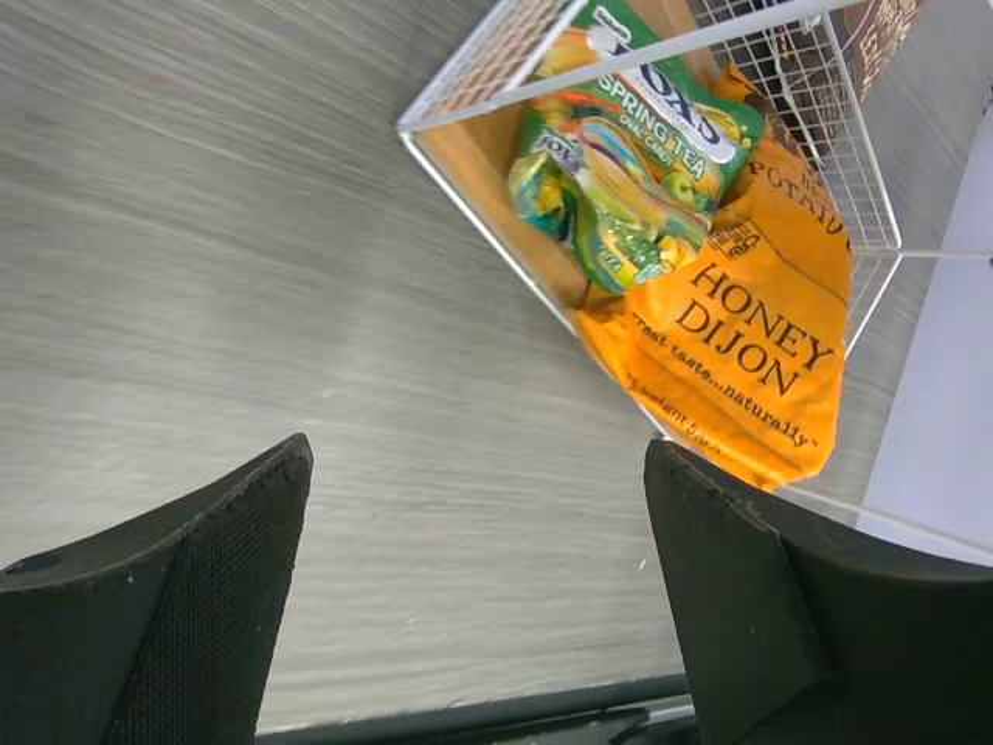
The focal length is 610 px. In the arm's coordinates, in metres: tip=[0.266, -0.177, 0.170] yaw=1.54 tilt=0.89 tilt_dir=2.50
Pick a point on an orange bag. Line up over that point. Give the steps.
Orange bag: pixel (725, 345)
Spot straight below the gripper: (287, 366)
Offset right in the image ≈ 0.228 m
Offset up in the image ≈ -0.001 m
Image right, in the arm's axes = (cos(yaw), sin(yaw)) = (cos(1.54), sin(1.54)) = (0.031, 1.000)
Image up, in the arm's axes = (-sin(yaw), cos(yaw)) = (-1.000, 0.031)
Move = offset right * image right + offset up * image up = 0.228 * (0.031, 1.000) + (-0.001) * (-1.000, 0.031) = (0.008, 0.228) m
New position = tip + move = (0.266, -0.177) + (0.008, 0.228) = (0.274, 0.051) m
Length of the move = sqrt(0.008^2 + 0.228^2) = 0.228 m
Lined up already (within 0.02 m)? 0.228 >= 0.02, so no
